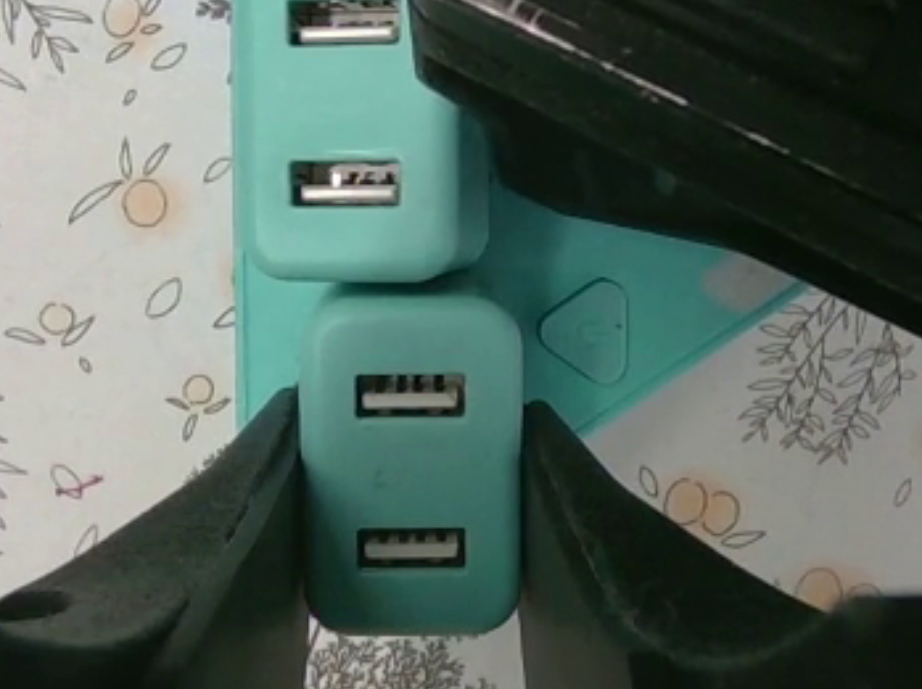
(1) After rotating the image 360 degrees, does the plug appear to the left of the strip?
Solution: Yes
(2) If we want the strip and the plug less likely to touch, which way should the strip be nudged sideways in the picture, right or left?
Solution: Right
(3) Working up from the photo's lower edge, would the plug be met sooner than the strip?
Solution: Yes
